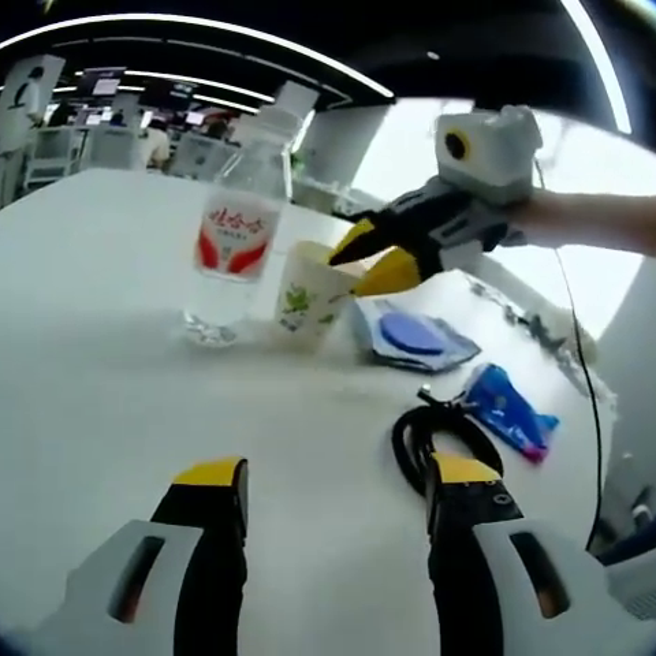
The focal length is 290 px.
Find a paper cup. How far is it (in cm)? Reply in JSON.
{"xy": [316, 287], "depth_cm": 22.6}
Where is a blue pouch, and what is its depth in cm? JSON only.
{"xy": [492, 399], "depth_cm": 30.0}
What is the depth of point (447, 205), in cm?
20.0
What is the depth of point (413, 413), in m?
0.230
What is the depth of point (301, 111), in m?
4.396
